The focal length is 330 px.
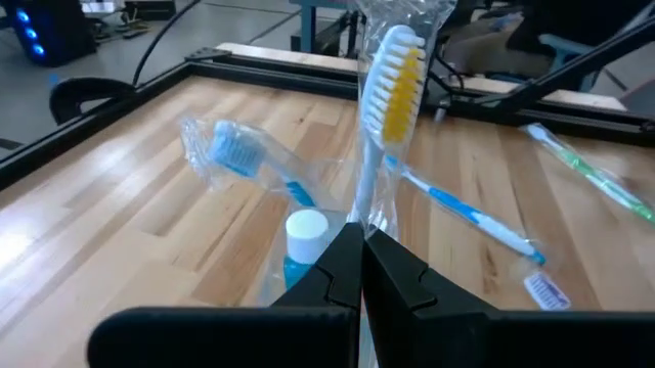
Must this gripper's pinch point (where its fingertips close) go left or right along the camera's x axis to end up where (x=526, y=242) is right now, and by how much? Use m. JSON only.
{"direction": "right", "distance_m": 0.164}

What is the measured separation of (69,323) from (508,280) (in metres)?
0.327

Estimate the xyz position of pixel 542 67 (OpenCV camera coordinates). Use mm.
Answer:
(1029, -574, 1582)

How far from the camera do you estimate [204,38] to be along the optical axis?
3.464 metres

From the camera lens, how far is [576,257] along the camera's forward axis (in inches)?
11.47

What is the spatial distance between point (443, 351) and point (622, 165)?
513mm

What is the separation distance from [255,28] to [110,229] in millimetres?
4083

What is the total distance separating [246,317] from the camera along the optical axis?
3.5 centimetres

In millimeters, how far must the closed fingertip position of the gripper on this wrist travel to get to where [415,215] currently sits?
227

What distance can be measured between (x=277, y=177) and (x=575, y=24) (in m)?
1.868

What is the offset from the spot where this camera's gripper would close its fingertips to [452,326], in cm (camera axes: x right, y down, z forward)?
(0.6, 0.0, -6.6)

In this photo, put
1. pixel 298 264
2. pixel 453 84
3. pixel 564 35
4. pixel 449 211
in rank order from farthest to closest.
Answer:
1. pixel 564 35
2. pixel 453 84
3. pixel 449 211
4. pixel 298 264

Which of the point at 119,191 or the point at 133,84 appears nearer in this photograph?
the point at 119,191

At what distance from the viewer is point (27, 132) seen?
1926 millimetres

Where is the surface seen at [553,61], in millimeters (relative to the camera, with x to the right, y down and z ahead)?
(1066, -596, 1562)

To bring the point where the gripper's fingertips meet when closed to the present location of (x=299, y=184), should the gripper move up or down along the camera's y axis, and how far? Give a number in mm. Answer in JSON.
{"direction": "up", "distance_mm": 20}

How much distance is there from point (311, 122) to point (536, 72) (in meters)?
1.604

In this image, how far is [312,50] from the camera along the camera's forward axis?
5.265ft

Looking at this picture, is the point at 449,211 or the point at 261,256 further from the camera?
the point at 449,211

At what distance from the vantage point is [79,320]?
22.5 cm

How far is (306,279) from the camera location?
0.224ft

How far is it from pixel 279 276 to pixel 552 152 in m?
0.386

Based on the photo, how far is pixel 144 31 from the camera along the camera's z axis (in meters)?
3.591

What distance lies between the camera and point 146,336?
0.035 meters

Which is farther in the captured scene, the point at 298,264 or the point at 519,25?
the point at 519,25

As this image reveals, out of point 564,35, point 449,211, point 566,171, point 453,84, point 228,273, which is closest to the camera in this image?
point 228,273

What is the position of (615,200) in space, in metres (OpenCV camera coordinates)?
(0.310, 0.015, 0.355)
